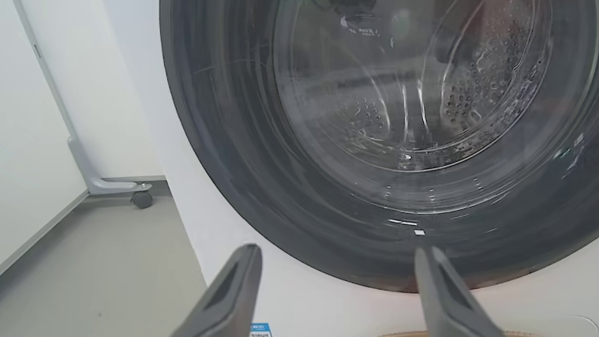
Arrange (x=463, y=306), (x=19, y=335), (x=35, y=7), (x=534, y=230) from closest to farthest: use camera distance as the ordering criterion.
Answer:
(x=463, y=306) < (x=534, y=230) < (x=19, y=335) < (x=35, y=7)

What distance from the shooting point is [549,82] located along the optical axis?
0.346m

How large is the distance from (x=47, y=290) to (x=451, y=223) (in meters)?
0.872

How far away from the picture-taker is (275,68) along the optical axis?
1.263 ft

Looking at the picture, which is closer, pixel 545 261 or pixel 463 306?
pixel 463 306

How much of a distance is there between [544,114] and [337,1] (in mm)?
225

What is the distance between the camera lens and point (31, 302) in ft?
2.705

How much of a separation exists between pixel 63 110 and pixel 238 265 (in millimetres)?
1301

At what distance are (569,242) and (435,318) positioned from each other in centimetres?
35.7

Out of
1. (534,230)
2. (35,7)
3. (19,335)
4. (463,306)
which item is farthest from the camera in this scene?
(35,7)

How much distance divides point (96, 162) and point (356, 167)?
1.082 m

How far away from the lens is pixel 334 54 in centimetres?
39.0

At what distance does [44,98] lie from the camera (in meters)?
1.136

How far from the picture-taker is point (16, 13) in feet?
3.479

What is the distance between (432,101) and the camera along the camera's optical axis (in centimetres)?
39.3

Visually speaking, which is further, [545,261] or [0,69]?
[0,69]

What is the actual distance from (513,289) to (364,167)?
234mm

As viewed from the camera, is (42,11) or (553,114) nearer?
(553,114)

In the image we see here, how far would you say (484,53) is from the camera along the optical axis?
0.360 meters

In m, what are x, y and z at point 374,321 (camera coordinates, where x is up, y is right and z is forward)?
(-0.199, 0.097, 0.476)

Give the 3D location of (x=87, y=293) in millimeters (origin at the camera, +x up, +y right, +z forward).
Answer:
(-263, -443, 828)

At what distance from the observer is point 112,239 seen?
1.027 metres

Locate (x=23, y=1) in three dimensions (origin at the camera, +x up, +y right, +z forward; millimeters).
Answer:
(410, -682, 1070)
